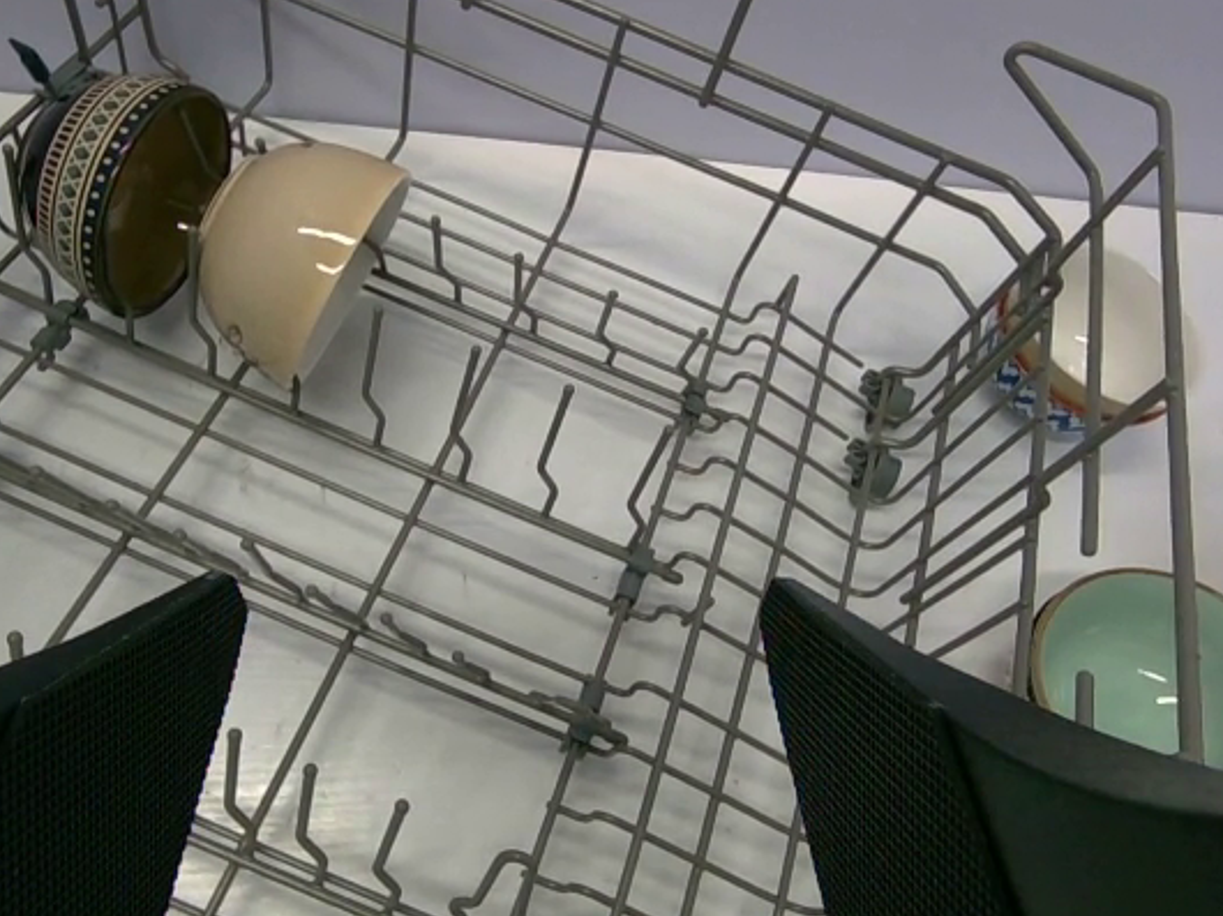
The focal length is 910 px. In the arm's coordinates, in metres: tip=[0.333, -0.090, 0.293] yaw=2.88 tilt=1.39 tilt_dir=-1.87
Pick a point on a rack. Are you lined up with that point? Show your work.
Rack: at (504, 598)
Spot straight below the gripper: (400, 829)
Gap right in the picture ≈ 0.039 m
Gap up in the picture ≈ 0.105 m
Picture right, in the arm's axes = (cos(yaw), sin(yaw)) = (cos(2.88), sin(2.88)) = (-0.966, 0.259)
Picture up, in the arm's axes = (-sin(yaw), cos(yaw)) = (-0.259, -0.966)
Move = gap right × picture right + gap up × picture up = 0.039 × (-0.966, 0.259) + 0.105 × (-0.259, -0.966) = (-0.065, -0.091) m
Goal = tip + move = (0.333, -0.090) + (-0.065, -0.091) = (0.268, -0.181) m
Length of the move = √((-0.065)² + (-0.091)²) = 0.112 m
Lined up (within 0.02 m)? 0.112 ≥ 0.02, so no
